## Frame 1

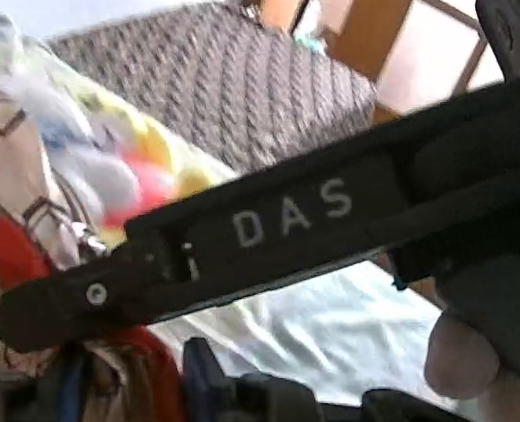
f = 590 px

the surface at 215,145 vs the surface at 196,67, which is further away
surface at 196,67

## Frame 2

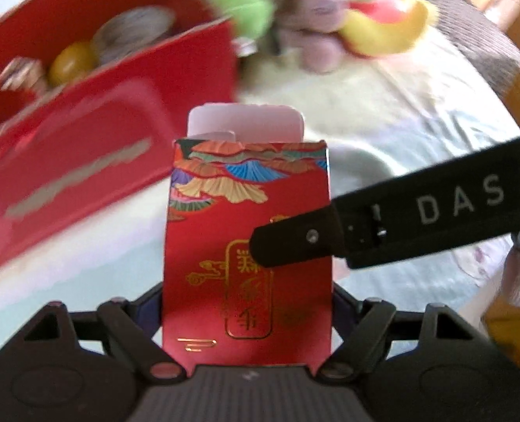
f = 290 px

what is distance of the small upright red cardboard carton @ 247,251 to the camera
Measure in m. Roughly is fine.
0.13

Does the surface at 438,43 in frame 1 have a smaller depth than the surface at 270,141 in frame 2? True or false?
false

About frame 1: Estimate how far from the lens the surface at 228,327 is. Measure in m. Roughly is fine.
0.47

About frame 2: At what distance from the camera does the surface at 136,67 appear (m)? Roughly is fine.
0.13

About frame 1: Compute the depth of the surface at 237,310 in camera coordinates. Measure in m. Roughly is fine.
0.49

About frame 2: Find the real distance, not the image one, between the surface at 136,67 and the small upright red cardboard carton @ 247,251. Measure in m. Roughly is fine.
0.11

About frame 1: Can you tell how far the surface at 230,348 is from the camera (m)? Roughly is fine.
0.46

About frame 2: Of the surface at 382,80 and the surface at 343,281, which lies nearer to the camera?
surface at 343,281

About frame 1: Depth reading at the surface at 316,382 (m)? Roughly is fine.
0.46

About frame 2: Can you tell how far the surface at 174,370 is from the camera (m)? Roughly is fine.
0.06

